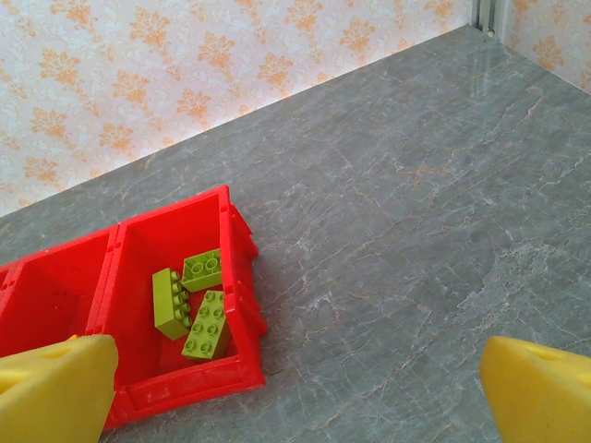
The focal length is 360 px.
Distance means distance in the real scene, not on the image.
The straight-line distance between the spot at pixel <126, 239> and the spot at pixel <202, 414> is 0.177 m.
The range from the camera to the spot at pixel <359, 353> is 0.292 m.
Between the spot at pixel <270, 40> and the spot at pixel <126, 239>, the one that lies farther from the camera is the spot at pixel <270, 40>.
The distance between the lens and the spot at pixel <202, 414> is 0.298 m.
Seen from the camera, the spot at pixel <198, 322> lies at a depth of 0.330 m.
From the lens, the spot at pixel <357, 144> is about 0.456 m away.
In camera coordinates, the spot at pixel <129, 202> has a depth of 0.527 m.
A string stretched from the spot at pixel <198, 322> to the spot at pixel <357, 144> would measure 0.282 m.
